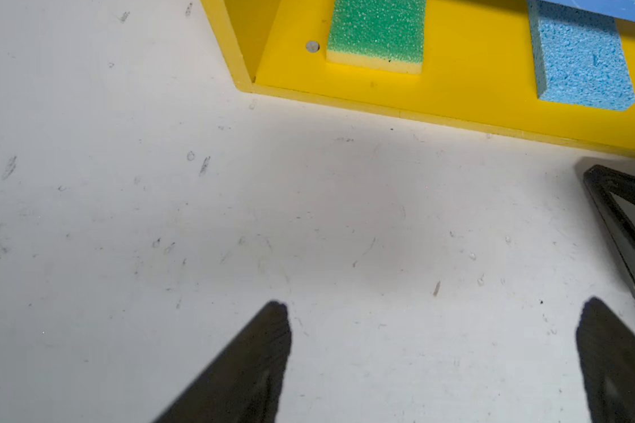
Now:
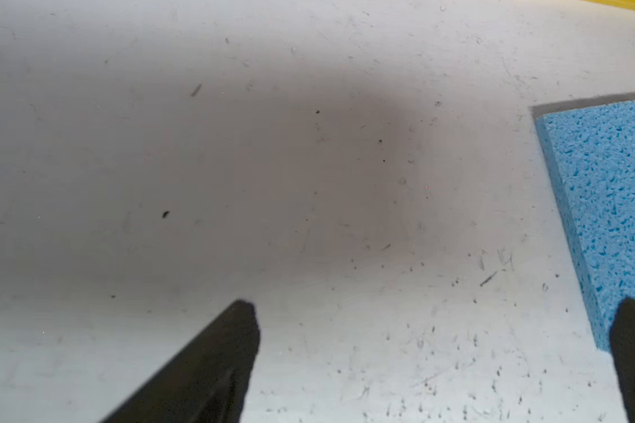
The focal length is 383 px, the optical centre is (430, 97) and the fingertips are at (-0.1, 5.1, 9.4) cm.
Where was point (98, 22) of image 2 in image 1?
[338, 222]
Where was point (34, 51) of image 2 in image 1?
[289, 257]
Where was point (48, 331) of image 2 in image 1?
out of view
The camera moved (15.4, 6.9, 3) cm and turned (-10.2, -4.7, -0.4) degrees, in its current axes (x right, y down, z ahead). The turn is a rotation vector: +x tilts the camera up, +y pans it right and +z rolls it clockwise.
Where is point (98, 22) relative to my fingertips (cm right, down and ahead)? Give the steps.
Same point in image 1: (338, 222)
Lens distortion: small
Corrected for the turn = (338, 222) rotated by (10.2, 4.7, 0.4) degrees = (373, 148)
Parallax in x = 373 - 98 = 275 px
Pixels from centre = 373 - 430 = -57 px
Depth = (focal length * move right - pixels from centre * move ahead) / parallax = (383 * 15.4 - (-57) * 3) / 275 = (5898.2 - (-171)) / 275 = 6069.2 / 275 = 22.1 cm
Right of the camera ≈ -19.3 cm
Down from the camera ≈ -4.1 cm
From the fingertips = (right, down, depth) - fingertips = (-19.3, -4.1, 22.1) - (-0.1, 5.1, 9.4) = (-19.2, -9.2, 12.7) cm
Would the fingertips close on that exact spot? no
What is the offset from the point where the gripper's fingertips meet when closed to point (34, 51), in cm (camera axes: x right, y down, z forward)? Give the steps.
Same point in image 1: (289, 257)
Lens distortion: small
Corrected for the turn = (289, 257) rotated by (10.2, 4.7, 0.4) degrees = (329, 178)
Parallax in x = 329 - 34 = 295 px
Pixels from centre = 329 - 430 = -101 px
Depth = (focal length * move right - pixels from centre * move ahead) / parallax = (383 * 15.4 - (-101) * 3) / 295 = (5898.2 - (-303)) / 295 = 6201.2 / 295 = 21.0 cm
Right of the camera ≈ -21.8 cm
Down from the camera ≈ -2.4 cm
From the fingertips = (right, down, depth) - fingertips = (-21.8, -2.4, 21.0) - (-0.1, 5.1, 9.4) = (-21.7, -7.5, 11.6) cm
Would the fingertips close on that exact spot? no
